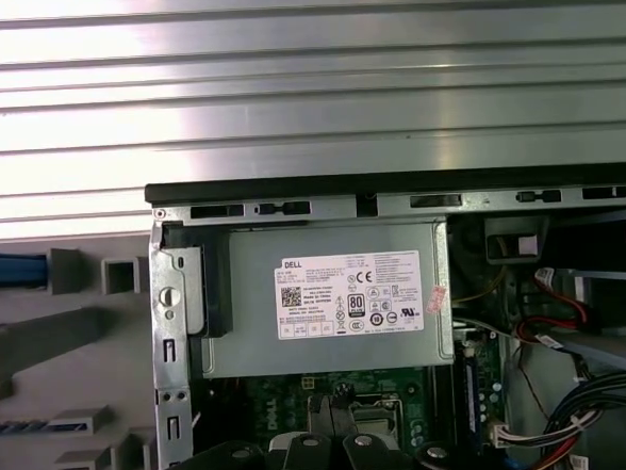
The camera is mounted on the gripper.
Which one is closer up, the spot at (116, 194) or the power supply box at (326, 296)?
(a) the spot at (116, 194)
(b) the power supply box at (326, 296)

(b)

How far does the spot at (4, 412) lie from the point of view of this shot?
(a) 28.4 in
(b) 58.6 in
(c) 13.8 in

(c)

Say the depth of the spot at (382, 150).
(a) 27.0 in
(b) 8.7 in
(c) 15.3 in
(d) 4.9 in

(c)

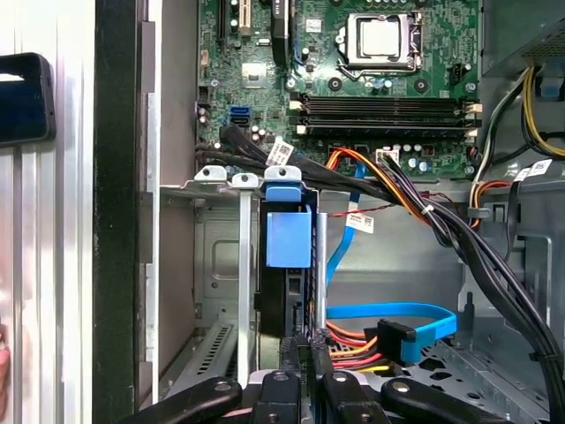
Which one is closer up, the disk at (289, 264) or the spot at (323, 154)?
(a) the disk at (289, 264)
(b) the spot at (323, 154)

(a)

How far does the spot at (395, 364) lie from the point of view of this shot?
(a) 10.7 in
(b) 6.4 in

(b)

Say the depth of the spot at (276, 333).
(a) 6.7 in
(b) 11.8 in
(c) 3.8 in

(a)

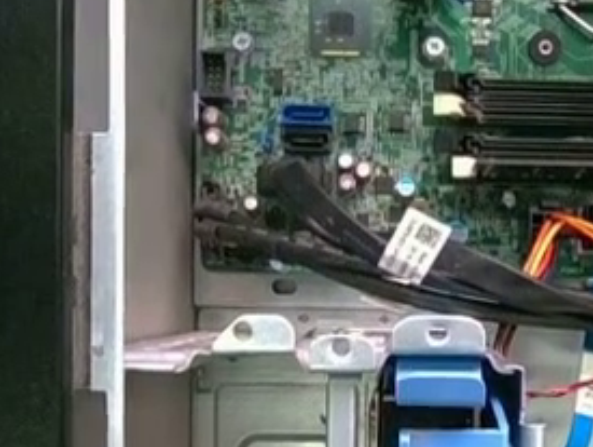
How far does the spot at (283, 141) lie from the point of view of this shot?
(a) 11.9 in
(b) 1.2 in
(c) 5.5 in
(d) 2.5 in

(a)

Say the depth of the spot at (277, 275).
(a) 12.2 in
(b) 22.5 in
(c) 41.6 in

(a)

